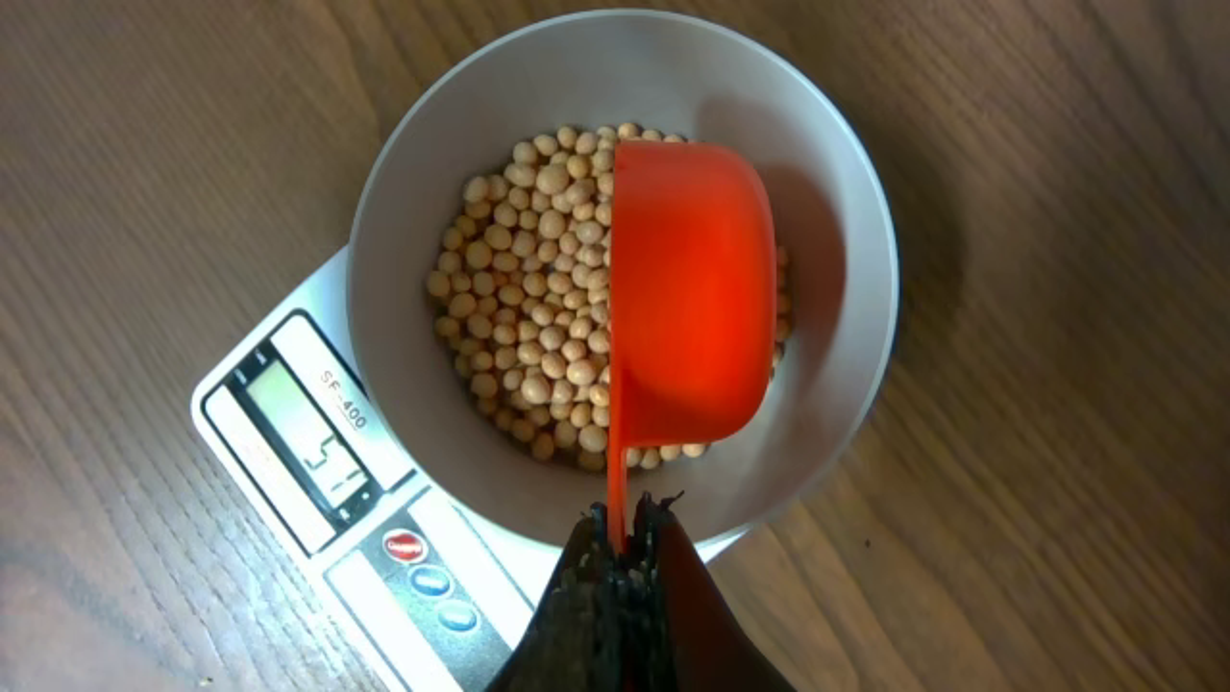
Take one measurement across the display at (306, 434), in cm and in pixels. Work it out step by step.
Real size ≈ 5.2 cm
Endpoints: (260, 372), (351, 494)
Size in pixels = √((351 − 260)² + (494 − 372)²) = 152 px
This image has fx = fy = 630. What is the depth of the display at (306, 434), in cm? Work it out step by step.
Depth = focal length × real size ÷ size in pixels = 630 × 5.2 ÷ 152 = 21.6 cm
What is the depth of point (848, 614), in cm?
21.0
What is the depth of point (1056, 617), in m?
0.205
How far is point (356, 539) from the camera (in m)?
0.208
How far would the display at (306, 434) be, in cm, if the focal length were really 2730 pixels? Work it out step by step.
Depth = focal length × real size ÷ size in pixels = 2730 × 5.2 ÷ 152 = 93.4 cm
